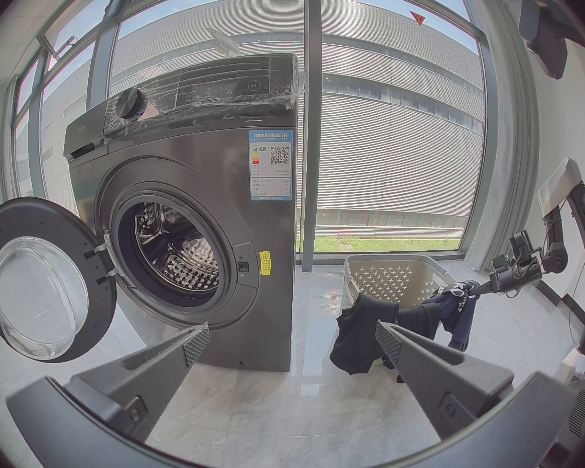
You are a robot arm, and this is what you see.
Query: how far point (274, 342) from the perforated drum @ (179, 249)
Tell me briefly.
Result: About 21.1 inches, straight-line.
